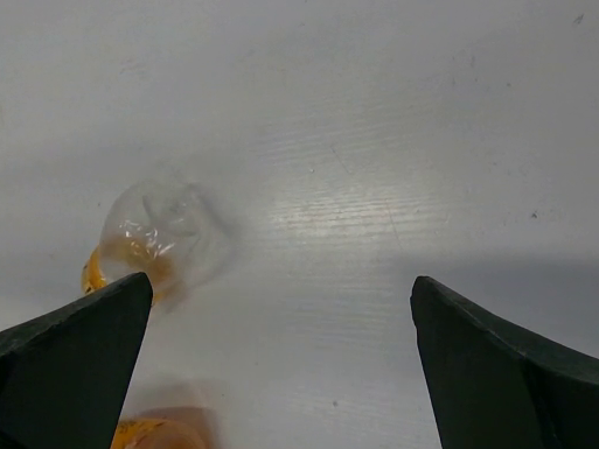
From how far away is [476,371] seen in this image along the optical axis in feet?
0.300

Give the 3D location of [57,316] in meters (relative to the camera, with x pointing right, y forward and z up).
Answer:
(-0.057, 0.107, -0.022)

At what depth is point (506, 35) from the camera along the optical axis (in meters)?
0.235

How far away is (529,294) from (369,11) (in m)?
0.181

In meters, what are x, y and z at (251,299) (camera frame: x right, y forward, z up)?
(-0.032, 0.308, -0.050)

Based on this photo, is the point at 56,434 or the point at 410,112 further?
the point at 410,112

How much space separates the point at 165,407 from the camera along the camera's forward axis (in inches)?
13.60

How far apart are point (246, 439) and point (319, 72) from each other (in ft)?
0.813

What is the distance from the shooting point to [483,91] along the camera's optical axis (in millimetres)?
241

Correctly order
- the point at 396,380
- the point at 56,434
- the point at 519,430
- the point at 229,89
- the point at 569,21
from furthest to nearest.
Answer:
1. the point at 229,89
2. the point at 396,380
3. the point at 569,21
4. the point at 56,434
5. the point at 519,430

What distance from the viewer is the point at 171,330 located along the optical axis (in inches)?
13.37

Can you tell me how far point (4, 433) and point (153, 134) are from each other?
28.7 cm

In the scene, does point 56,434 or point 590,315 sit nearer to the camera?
point 56,434

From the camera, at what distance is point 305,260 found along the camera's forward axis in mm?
289

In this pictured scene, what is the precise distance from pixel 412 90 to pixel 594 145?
0.311 feet

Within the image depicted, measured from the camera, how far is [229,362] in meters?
0.317

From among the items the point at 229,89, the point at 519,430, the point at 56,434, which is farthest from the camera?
the point at 229,89

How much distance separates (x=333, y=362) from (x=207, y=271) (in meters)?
0.108

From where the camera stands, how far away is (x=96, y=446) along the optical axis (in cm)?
11.4

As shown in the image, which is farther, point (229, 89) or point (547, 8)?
point (229, 89)

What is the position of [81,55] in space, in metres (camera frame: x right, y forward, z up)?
(-0.180, 0.374, 0.139)

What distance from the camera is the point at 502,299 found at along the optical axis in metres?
0.240

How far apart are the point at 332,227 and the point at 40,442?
0.681ft
